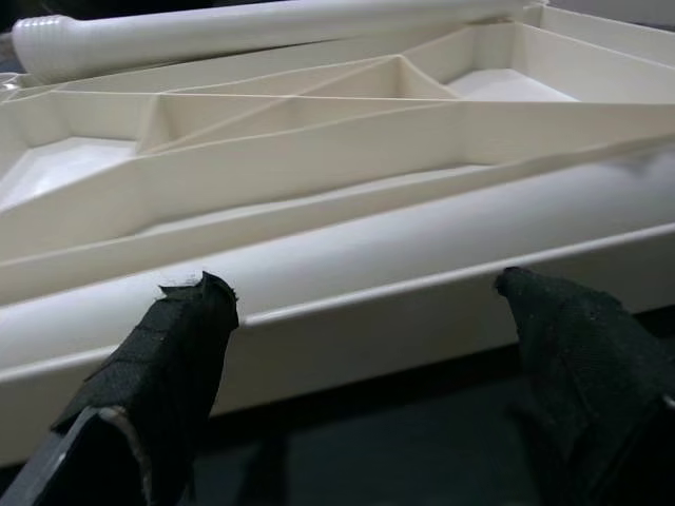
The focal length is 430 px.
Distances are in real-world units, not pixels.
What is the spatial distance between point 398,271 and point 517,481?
6.0 centimetres

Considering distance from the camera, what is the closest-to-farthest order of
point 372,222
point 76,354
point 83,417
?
1. point 83,417
2. point 76,354
3. point 372,222

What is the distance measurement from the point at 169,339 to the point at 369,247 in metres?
0.06

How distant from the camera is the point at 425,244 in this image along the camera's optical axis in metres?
0.12

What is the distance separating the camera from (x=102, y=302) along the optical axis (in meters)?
0.11

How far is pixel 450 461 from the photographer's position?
4.46 inches

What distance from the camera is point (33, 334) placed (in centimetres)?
10.4

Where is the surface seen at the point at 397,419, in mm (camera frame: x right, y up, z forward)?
(18, -46, 124)

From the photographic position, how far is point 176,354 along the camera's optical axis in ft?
0.24

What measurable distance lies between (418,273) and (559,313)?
0.04 m

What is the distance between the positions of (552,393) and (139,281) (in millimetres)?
100

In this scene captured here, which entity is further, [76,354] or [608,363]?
[76,354]

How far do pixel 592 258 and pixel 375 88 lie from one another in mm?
194

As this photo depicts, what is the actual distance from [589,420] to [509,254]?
54mm

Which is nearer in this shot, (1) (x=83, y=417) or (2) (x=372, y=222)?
(1) (x=83, y=417)

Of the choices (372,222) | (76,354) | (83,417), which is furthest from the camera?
(372,222)

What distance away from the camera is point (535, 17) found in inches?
12.90

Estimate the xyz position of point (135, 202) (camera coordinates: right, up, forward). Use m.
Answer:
(-0.082, 0.023, 0.178)

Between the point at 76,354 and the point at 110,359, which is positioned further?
the point at 76,354

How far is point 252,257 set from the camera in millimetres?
116

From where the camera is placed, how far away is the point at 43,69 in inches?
12.36

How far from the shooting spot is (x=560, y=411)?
2.98 inches

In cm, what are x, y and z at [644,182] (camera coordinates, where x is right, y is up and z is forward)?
(8.9, 2.2, 12.2)
